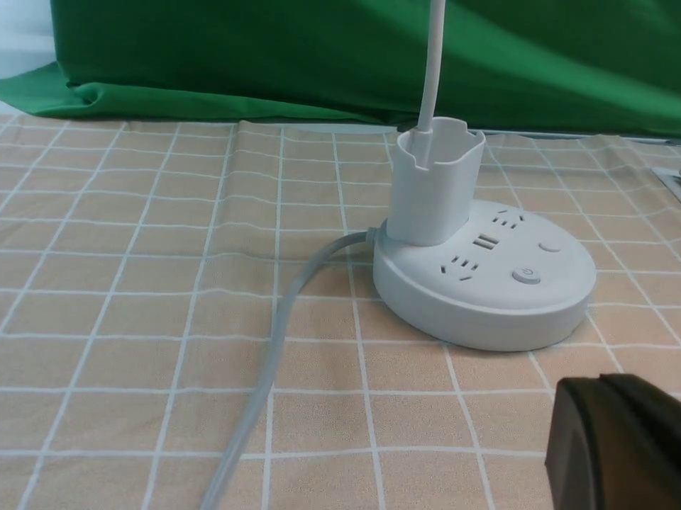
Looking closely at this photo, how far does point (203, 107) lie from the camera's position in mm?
589

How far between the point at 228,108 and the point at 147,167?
11.7 centimetres

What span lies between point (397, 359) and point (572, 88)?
37.8 centimetres

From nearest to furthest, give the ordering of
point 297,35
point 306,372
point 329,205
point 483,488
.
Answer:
1. point 483,488
2. point 306,372
3. point 329,205
4. point 297,35

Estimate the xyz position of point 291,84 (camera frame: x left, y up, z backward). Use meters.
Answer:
(0.046, 0.159, -0.602)

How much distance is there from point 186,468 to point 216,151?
1.054 ft

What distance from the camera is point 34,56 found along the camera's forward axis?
0.70m

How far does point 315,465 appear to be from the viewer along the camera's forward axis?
28.3cm

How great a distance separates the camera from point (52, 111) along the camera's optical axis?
1.896 feet

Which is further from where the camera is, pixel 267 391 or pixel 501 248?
pixel 501 248

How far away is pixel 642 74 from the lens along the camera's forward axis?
1.988ft

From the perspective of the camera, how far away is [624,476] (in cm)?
8.7

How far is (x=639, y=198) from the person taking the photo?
0.52 metres

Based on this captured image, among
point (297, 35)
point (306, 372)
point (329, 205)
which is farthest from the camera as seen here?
point (297, 35)

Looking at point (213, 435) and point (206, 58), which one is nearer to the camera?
point (213, 435)

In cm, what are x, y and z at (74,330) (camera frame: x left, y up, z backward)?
(14.2, -4.0, -34.7)

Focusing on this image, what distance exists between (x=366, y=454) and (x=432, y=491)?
0.110ft

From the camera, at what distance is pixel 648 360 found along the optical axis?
35.6 cm

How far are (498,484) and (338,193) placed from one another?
0.894 feet

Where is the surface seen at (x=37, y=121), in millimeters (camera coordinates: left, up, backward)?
(261, 115, -564)

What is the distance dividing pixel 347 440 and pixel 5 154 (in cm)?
37.8

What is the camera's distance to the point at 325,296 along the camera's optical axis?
1.268ft

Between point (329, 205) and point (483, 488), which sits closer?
point (483, 488)
